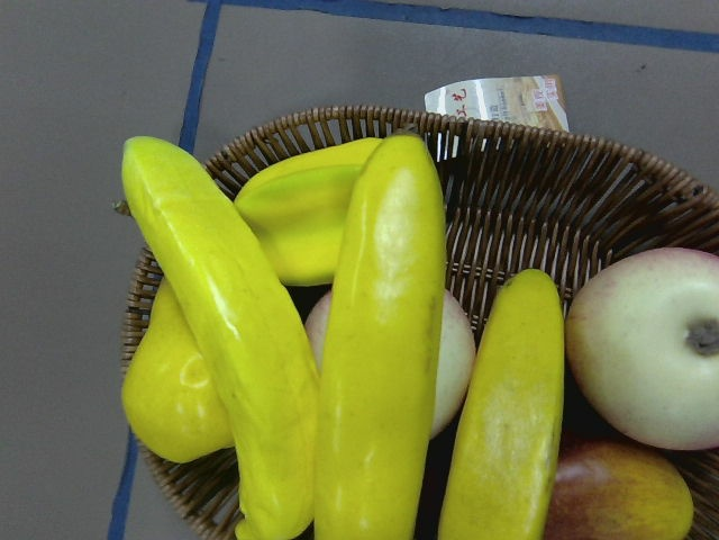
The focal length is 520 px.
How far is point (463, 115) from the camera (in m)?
0.274
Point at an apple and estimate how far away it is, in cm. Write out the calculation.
Pixel: (646, 343)
Edges: (642, 252), (642, 442)
Apparent span = 442 - 252 = 190 px
Physical span ≈ 7.6 cm
Distance = focal length × physical span / apparent span = 520 × 7.6 / 190 = 20.8 cm
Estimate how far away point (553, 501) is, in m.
0.210
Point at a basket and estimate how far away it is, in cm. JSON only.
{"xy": [518, 180], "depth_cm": 25.4}
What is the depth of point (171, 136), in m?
0.305
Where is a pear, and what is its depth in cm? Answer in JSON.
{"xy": [169, 394], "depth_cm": 21.2}
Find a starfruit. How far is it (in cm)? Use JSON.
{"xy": [297, 214], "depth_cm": 22.2}
